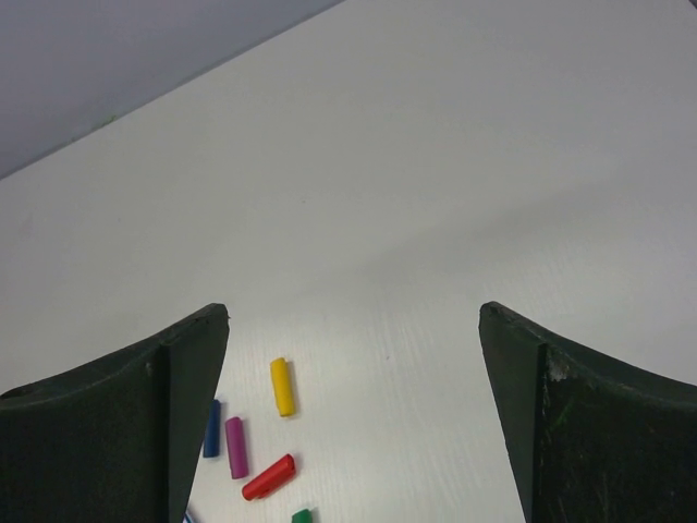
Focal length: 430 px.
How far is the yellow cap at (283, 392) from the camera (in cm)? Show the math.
Real span ≈ 4.2 cm
Edges: (277, 358), (288, 415)
Span in the image = sqrt((288 - 277)^2 + (415 - 358)^2) = 58 px
Depth = focal length * real span / span in the image = 430 * 4.2 / 58 = 31.1 cm
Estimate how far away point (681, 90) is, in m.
0.29
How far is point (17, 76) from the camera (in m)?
0.53
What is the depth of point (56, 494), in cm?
6.8
